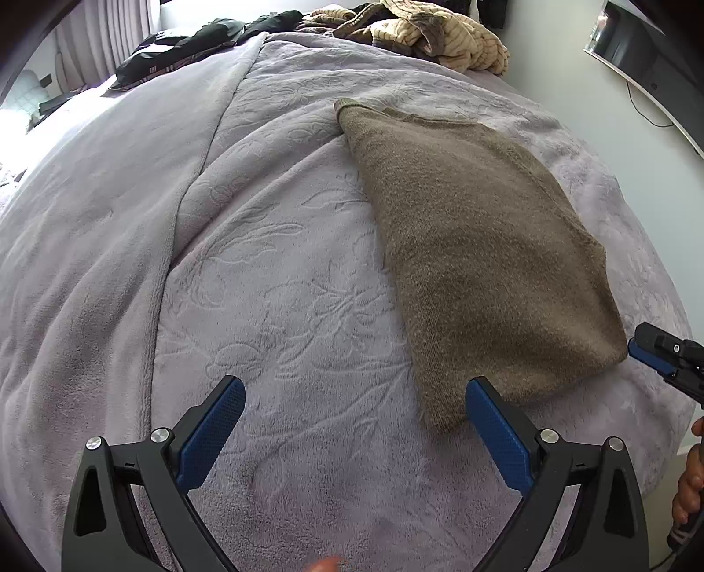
Q: Pixel (507, 165) nearer to the lens than the bed located at (273, 308)? Write 1 for yes and 0 for no.
A: 0
Q: From the camera's point of view, is pixel (397, 103) or pixel (566, 378) farther away?
A: pixel (397, 103)
Q: Work out how far pixel (424, 381) is from the camera's viewpoint. A rough figure will do. Say it as you would aloud.
A: thirteen centimetres
Q: Tell me the distance from the viewpoint to pixel (384, 276). A rough figure will do. Say it as you would aloud.
A: seventeen centimetres
